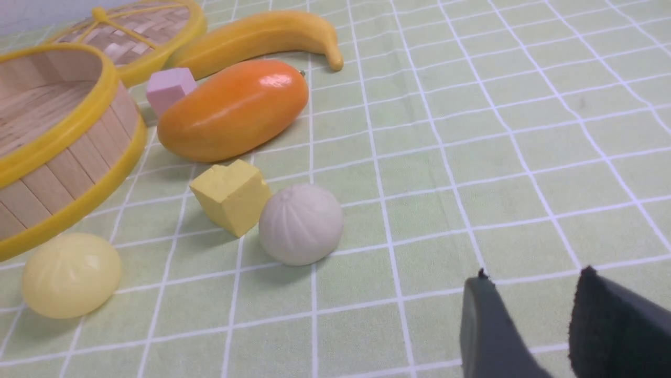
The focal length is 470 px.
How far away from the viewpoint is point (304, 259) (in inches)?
10.89

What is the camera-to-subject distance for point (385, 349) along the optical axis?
0.243 m

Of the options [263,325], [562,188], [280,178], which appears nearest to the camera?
[263,325]

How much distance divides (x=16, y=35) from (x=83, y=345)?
24.58 inches

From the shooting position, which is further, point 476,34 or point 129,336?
point 476,34

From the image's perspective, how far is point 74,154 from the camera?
35.1 centimetres

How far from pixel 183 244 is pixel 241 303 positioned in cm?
7.3

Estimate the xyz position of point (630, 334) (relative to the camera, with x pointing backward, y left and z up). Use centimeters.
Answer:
(-8.6, -5.1, -2.4)

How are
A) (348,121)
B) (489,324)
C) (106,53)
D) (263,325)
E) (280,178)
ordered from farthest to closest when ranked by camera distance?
1. (106,53)
2. (348,121)
3. (280,178)
4. (263,325)
5. (489,324)

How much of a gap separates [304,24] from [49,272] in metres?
0.324

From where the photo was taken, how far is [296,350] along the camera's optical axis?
9.91 inches

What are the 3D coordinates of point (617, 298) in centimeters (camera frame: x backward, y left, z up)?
(-9.5, -5.4, -2.0)

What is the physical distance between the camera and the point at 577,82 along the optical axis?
0.371 metres

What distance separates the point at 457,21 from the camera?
1.580 feet

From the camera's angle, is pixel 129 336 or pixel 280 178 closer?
pixel 129 336

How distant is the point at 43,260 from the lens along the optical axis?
0.919ft

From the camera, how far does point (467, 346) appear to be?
0.300ft

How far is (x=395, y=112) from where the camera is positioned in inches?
15.35

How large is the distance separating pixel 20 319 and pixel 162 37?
13.82 inches

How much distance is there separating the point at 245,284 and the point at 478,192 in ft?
0.520

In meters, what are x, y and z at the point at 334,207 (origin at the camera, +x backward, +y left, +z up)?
(-0.282, 0.007, -0.005)

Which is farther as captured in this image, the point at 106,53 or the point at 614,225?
the point at 106,53

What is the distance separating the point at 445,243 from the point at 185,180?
213 millimetres
